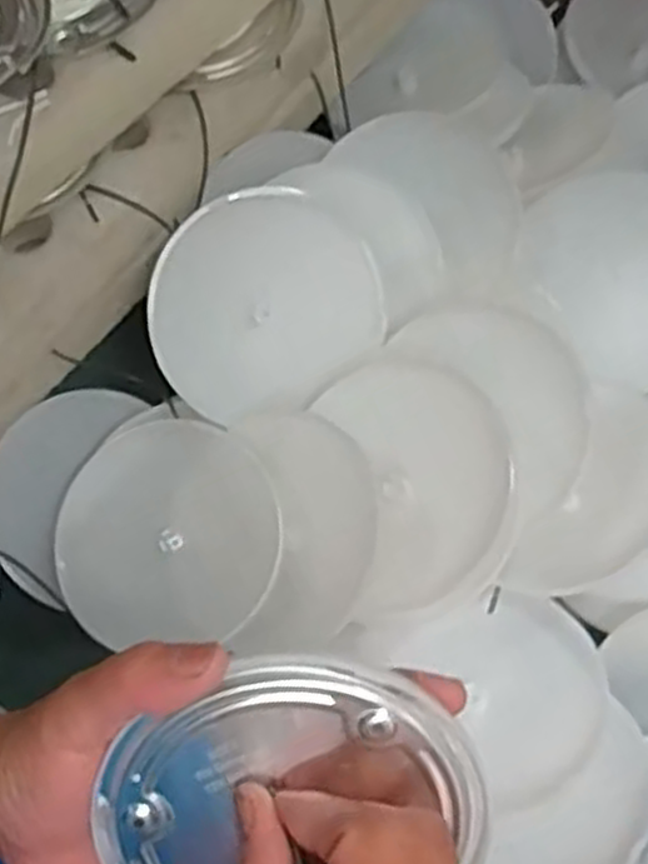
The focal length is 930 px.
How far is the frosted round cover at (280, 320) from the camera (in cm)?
43.8
